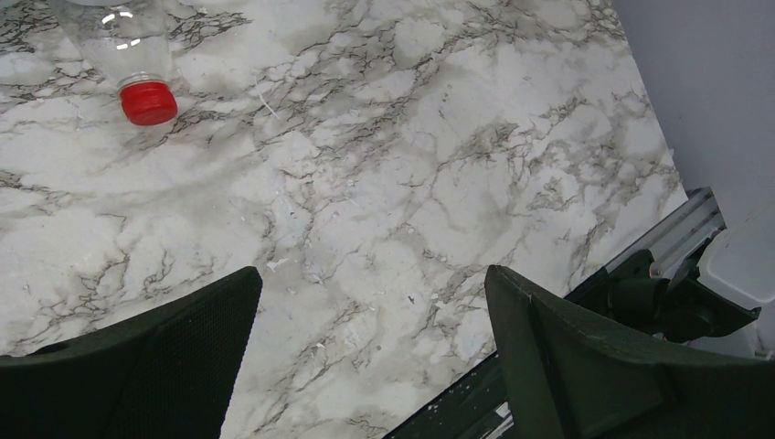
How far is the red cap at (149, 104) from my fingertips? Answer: Looks like 20.7 cm.
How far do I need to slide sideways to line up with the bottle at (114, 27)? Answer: Roughly 19.6 cm left.
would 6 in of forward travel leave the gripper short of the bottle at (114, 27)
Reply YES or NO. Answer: YES
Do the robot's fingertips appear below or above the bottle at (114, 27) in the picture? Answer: In the picture, the robot's fingertips are below the bottle at (114, 27).
